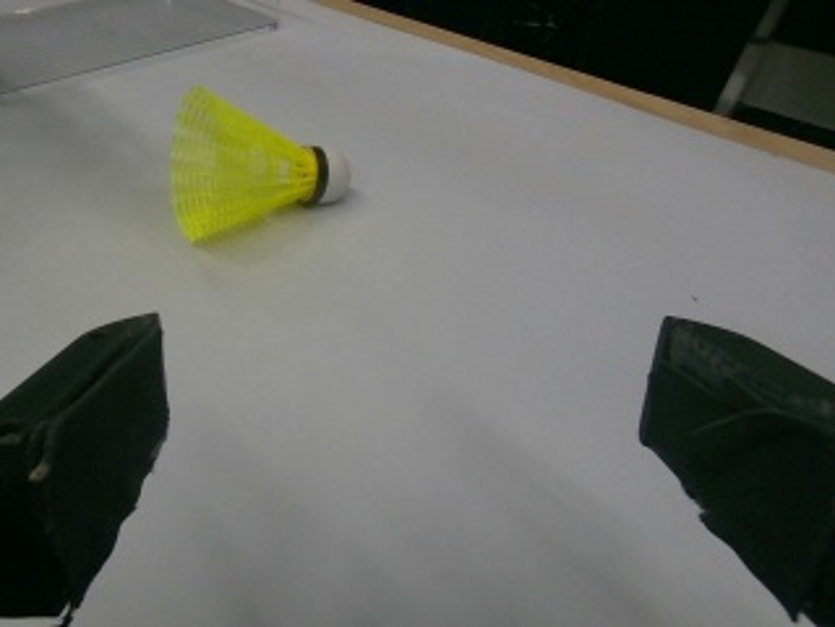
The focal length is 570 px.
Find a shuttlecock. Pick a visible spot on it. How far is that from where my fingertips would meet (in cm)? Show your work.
Where the fingertips would meet: at (391, 346), depth ≈ 11.2 cm
Shuttlecock: at (243, 165), depth ≈ 24.6 cm
Ahead = object depth - fingertip depth = 24.6 - 11.2 = 13.4 cm
Right of the fingertips ≈ -5.3 cm
Down from the fingertips ≈ -7.0 cm
Total distance = sqrt(ahead^2 + right^2 + down^2) = sqrt(13.4^2 + (-5.3)^2 + (-7.0)^2) = 16.0 cm
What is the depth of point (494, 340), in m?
0.22
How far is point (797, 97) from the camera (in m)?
1.35
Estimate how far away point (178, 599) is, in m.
0.14
